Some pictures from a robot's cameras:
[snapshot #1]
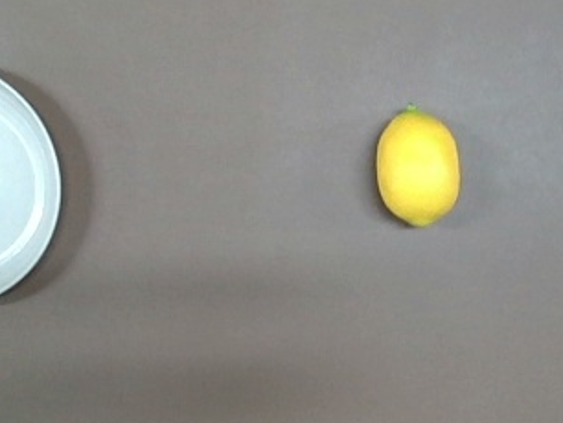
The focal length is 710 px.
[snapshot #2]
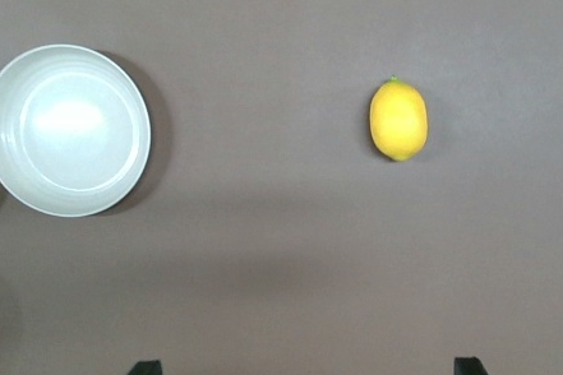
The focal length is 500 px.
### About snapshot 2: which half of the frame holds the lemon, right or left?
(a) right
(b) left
(a) right

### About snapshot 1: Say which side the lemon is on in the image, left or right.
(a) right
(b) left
(a) right

